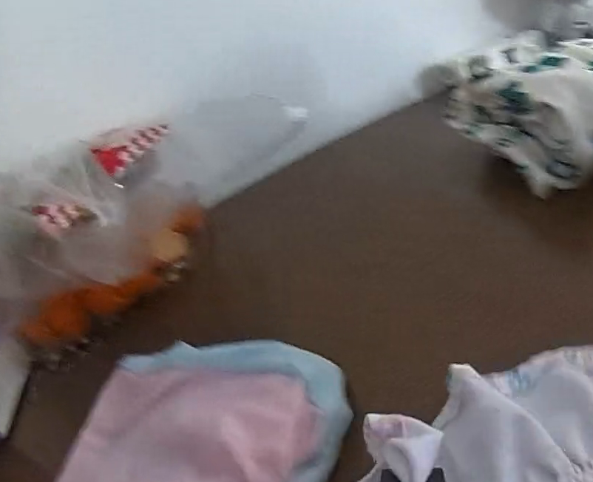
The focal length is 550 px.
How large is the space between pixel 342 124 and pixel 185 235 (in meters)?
0.19

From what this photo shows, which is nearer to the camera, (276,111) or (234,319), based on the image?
(234,319)

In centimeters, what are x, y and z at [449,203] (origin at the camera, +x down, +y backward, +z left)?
(-2.6, -35.0, -9.8)

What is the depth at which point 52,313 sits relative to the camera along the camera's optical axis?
436 millimetres

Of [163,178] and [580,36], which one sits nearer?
[163,178]

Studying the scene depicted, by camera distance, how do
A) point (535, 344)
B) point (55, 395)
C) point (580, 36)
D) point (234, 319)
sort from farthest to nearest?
1. point (580, 36)
2. point (55, 395)
3. point (234, 319)
4. point (535, 344)

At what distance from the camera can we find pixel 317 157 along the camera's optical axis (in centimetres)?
52.2

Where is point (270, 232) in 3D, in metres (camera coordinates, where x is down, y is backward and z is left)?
(-0.007, -0.434, 0.021)

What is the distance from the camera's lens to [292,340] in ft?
1.01

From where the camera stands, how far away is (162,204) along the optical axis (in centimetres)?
42.0

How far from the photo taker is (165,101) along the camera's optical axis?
514 millimetres

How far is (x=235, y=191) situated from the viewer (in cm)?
54.6

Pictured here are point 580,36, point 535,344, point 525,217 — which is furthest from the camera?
point 580,36

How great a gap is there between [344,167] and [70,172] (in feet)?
0.81

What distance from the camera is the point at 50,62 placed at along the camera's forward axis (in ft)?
1.57

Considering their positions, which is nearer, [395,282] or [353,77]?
[395,282]

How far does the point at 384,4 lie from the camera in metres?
0.50

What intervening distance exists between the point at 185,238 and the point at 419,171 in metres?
0.21

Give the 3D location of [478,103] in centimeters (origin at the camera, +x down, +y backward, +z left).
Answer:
(-9.7, -35.2, -11.8)

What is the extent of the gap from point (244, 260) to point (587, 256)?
249 millimetres

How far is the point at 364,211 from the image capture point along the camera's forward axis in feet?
1.28

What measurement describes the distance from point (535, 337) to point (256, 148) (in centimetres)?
26.8

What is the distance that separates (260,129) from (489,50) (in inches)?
9.85
